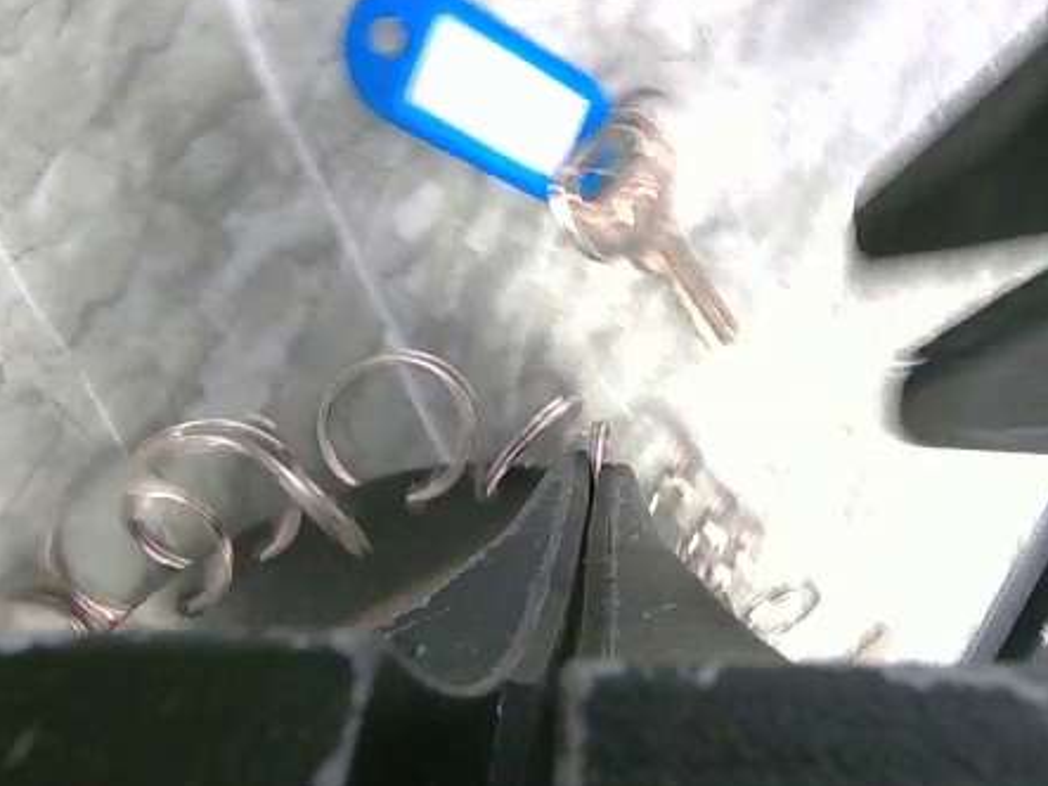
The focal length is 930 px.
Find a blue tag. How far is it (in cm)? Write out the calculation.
Location: (441, 69)
Endpoints: (354, 12), (571, 150)
Apparent size = √((571 - 354)² + (150 - 12)²) = 257 px
True size ≈ 4.0 cm
Depth = focal length · true size / apparent size = 930 · 4.0 / 257 = 14.5 cm
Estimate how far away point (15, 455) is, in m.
0.116
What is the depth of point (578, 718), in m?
0.032
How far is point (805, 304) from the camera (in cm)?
20.1
